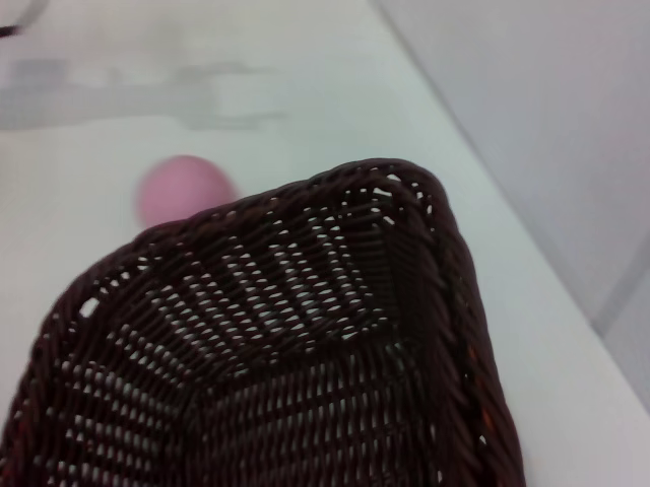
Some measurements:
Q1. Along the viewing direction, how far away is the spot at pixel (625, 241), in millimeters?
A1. 373

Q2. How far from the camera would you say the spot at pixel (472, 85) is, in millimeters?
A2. 523

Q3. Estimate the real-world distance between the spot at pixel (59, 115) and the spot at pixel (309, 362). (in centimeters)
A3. 33.1

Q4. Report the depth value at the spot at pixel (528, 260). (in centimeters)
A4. 46.2

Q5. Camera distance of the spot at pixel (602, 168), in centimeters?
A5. 38.0

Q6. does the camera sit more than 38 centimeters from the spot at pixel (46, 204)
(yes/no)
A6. Yes

